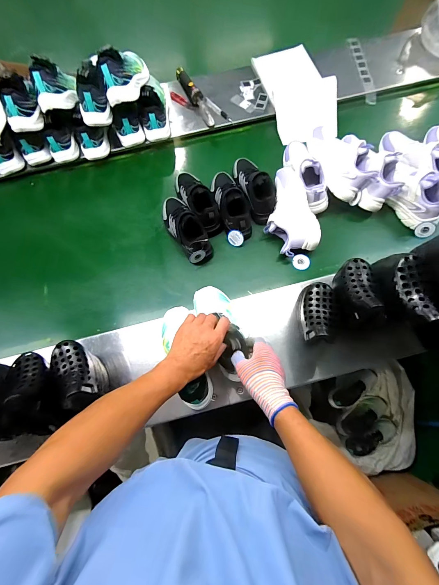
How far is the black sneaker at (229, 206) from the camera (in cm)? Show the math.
Edges: (221, 172), (245, 240)
Physical span across the line of sight: about 20.1 cm
Span in the image = sqrt((245 - 221)^2 + (240 - 172)^2) = 72 px
Focal length: about 260 px
Depth = focal length * physical span / span in the image = 260 * 20.1 / 72 = 72.6 cm
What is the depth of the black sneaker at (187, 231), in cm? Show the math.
Edges: (165, 199), (209, 260)
Physical span across the line of sight: about 20.4 cm
Span in the image = sqrt((209 - 165)^2 + (260 - 199)^2) = 75 px
Depth = focal length * physical span / span in the image = 260 * 20.4 / 75 = 70.7 cm
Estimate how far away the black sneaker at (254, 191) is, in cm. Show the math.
Edges: (236, 160), (265, 224)
Physical span across the line of sight: about 19.9 cm
Span in the image = sqrt((265 - 236)^2 + (224 - 160)^2) = 70 px
Depth = focal length * physical span / span in the image = 260 * 19.9 / 70 = 73.9 cm
